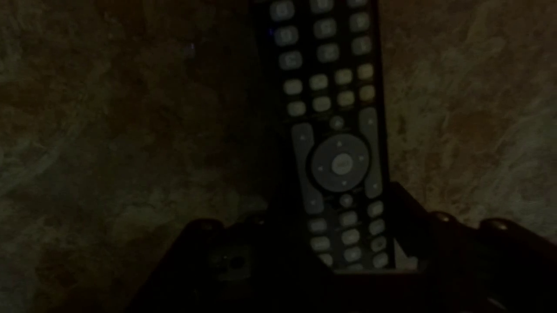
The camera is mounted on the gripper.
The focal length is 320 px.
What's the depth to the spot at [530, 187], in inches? about 7.3 in
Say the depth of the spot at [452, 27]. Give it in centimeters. about 14.8 cm
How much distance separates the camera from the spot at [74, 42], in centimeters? about 13.1 cm
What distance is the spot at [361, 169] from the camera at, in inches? about 5.0 in
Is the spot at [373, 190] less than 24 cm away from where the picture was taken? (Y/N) Y
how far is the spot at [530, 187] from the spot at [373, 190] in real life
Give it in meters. about 0.117 m
